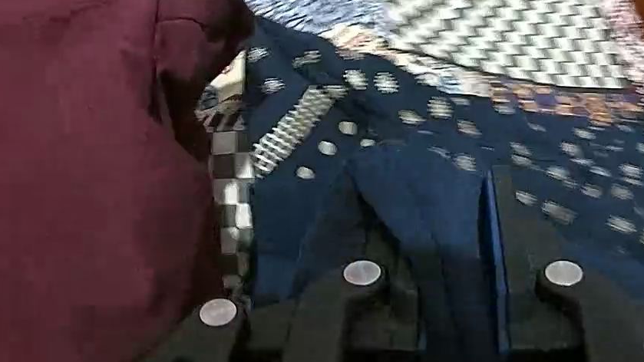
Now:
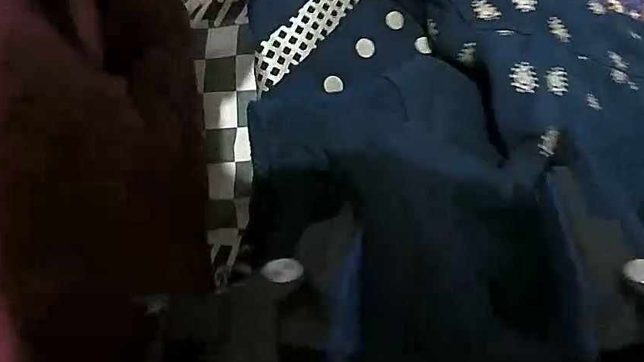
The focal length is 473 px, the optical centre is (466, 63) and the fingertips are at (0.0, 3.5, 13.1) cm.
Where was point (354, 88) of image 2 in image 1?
[320, 175]
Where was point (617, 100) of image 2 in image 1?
[515, 181]
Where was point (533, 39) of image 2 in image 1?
[448, 137]
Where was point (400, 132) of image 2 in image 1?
[353, 205]
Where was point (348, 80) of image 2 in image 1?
[315, 170]
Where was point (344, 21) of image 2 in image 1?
[311, 129]
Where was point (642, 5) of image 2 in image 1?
[552, 101]
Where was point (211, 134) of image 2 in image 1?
[221, 208]
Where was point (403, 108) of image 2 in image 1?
[355, 188]
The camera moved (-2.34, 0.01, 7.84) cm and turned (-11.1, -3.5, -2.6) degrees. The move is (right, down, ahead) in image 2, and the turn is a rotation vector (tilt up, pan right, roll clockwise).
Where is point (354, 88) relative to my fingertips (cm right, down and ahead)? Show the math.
Same point in image 1: (320, 175)
Lens distortion: too large to triangulate
Depth ≈ 16.7 cm
Right of the camera = (x - centre x) × depth / focal length = (354 - 466) × 16.7 / 473 = -4.0 cm
Down from the camera = (y - centre y) × depth / focal length = (88 - 63) × 16.7 / 473 = 0.9 cm
Offset = (right, down, depth) - fingertips = (-4.0, 0.9, 16.7) - (0.0, 3.5, 13.1) = (-4.0, -2.6, 3.6) cm
Between the fingers? no
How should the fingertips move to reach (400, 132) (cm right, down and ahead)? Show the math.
Same point in image 1: (353, 205)
Lens distortion: too large to triangulate
Depth ≈ 15.3 cm
Right of the camera = (x - centre x) × depth / focal length = (400 - 466) × 15.3 / 473 = -2.1 cm
Down from the camera = (y - centre y) × depth / focal length = (132 - 63) × 15.3 / 473 = 2.2 cm
Offset = (right, down, depth) - fingertips = (-2.1, 2.2, 15.3) - (0.0, 3.5, 13.1) = (-2.1, -1.3, 2.2) cm
Between the fingers? no
